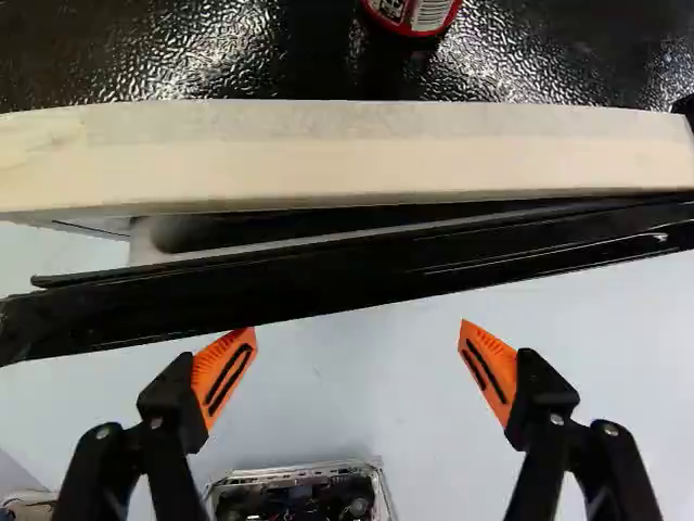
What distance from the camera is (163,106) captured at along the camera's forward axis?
0.405ft

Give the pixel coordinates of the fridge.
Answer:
(196, 55)

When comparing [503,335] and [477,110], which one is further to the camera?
[503,335]

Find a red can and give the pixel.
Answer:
[412, 14]

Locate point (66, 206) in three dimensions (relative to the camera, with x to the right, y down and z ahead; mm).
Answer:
(-135, -30, 117)

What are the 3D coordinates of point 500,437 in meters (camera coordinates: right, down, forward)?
(0.552, 0.643, 0.991)

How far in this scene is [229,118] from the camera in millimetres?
126

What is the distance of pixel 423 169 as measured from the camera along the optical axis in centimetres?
13.8

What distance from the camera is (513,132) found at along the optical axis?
0.476ft

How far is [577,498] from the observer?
1.02 meters

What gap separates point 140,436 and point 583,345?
55.14 inches

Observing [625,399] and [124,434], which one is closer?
[124,434]

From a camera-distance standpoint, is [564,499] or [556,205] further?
[564,499]

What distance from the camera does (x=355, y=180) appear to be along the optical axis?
0.439 ft

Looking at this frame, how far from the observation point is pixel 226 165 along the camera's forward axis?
0.412 ft

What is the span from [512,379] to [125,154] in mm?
212

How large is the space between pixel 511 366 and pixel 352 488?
95.5cm

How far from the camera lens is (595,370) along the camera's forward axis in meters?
1.05

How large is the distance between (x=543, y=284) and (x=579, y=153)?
1.08m

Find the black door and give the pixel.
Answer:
(326, 277)
